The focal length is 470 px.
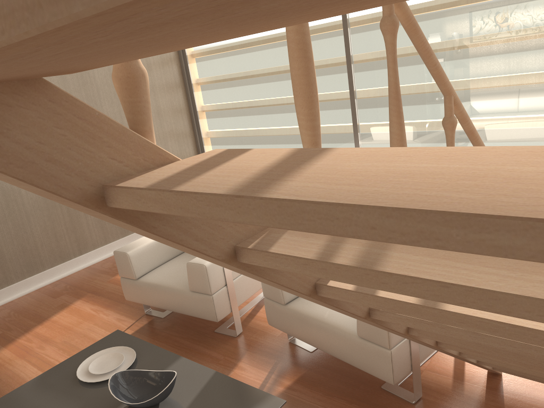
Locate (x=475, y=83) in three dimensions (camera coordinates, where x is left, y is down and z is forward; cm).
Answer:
(-153, -91, 355)

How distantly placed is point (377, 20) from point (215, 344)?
9.28 ft

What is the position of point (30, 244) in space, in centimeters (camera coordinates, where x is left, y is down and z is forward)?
(222, 37, 431)

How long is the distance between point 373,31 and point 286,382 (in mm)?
2870

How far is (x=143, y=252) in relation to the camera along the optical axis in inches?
130

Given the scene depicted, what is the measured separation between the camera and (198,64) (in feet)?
17.5

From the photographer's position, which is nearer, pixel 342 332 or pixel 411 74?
pixel 342 332

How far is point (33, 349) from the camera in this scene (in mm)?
3291

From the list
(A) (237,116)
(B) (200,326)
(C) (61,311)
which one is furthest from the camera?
(A) (237,116)

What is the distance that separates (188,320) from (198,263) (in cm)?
73

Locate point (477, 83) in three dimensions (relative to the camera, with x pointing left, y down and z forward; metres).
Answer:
(-1.55, -0.90, 3.54)

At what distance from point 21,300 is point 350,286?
403 cm

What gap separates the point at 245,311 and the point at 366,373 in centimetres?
110

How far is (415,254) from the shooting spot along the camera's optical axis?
668 millimetres

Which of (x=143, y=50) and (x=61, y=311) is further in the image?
(x=61, y=311)

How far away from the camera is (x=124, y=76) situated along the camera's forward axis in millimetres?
649

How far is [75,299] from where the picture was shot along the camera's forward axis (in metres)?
3.99

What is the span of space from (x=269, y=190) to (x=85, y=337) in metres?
3.32

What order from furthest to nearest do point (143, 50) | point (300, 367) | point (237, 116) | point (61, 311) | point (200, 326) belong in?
1. point (237, 116)
2. point (61, 311)
3. point (200, 326)
4. point (300, 367)
5. point (143, 50)

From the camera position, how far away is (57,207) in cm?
449

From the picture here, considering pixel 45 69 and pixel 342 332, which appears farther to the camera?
pixel 342 332

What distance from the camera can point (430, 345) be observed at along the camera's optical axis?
1562mm

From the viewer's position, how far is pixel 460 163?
17.5 inches
